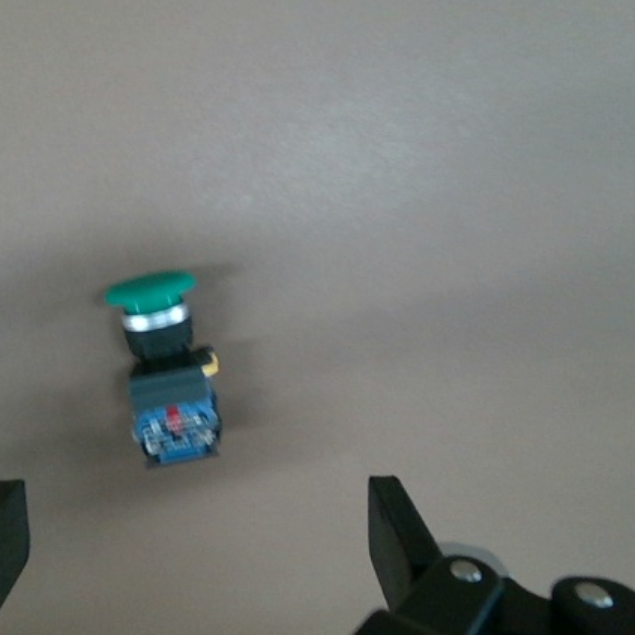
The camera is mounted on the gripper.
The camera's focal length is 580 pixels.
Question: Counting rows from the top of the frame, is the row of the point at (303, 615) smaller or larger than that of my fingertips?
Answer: larger

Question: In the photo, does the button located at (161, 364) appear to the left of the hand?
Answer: yep

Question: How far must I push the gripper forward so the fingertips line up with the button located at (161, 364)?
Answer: approximately 87 millimeters

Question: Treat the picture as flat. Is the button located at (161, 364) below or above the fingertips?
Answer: above

